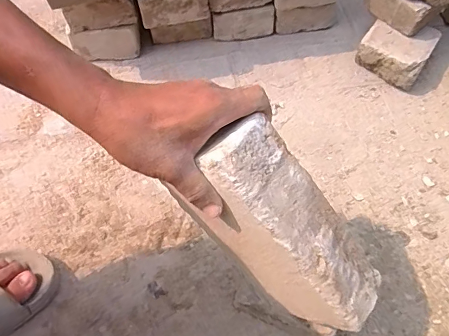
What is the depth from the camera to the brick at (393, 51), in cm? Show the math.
Edges: (429, 26), (393, 87)
True size across the view ~ 11.8 cm
Size in the image = sqrt((429 - 393)**2 + (87 - 26)**2) = 71 px
Focal length ~ 420 px
Distance = focal length * true size / size in the image = 420 * 11.8 / 71 = 69.8 cm
